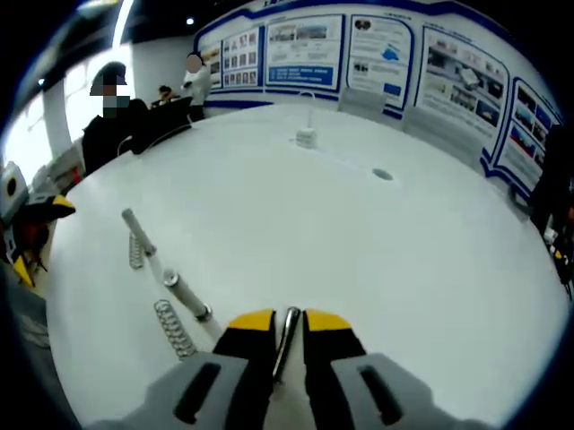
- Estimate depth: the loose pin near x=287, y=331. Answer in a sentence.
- The loose pin near x=287, y=331 has a depth from the camera of 0.114 m.
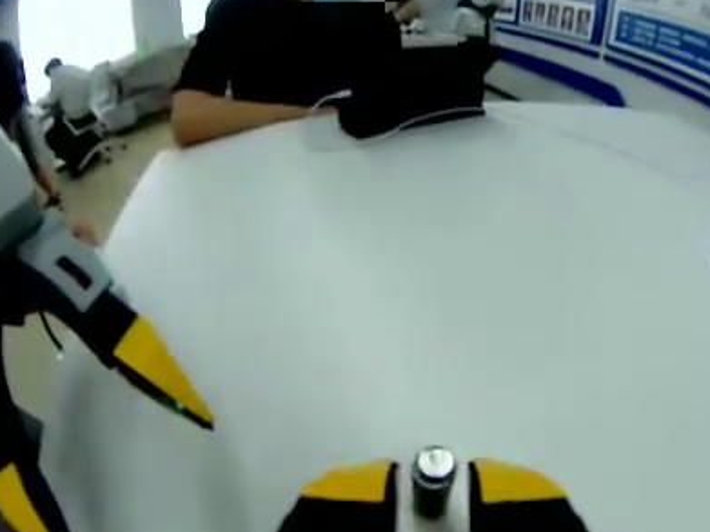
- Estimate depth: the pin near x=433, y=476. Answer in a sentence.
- The pin near x=433, y=476 has a depth from the camera of 0.106 m.
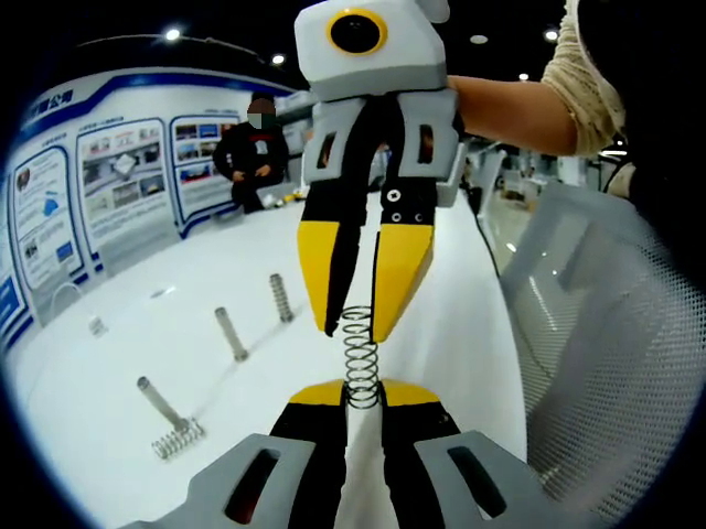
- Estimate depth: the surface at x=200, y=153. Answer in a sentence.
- The surface at x=200, y=153 has a depth from the camera of 1.786 m.
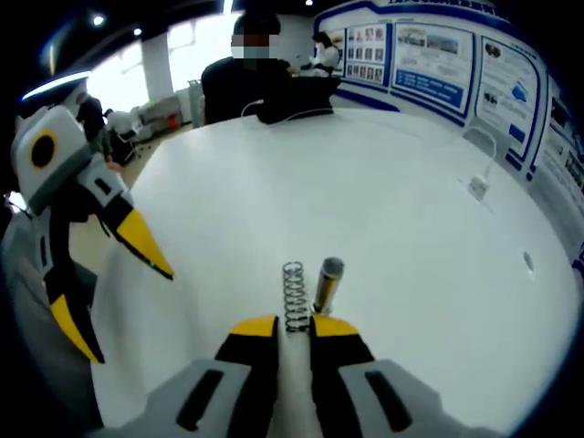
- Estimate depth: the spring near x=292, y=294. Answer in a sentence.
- The spring near x=292, y=294 has a depth from the camera of 0.134 m.
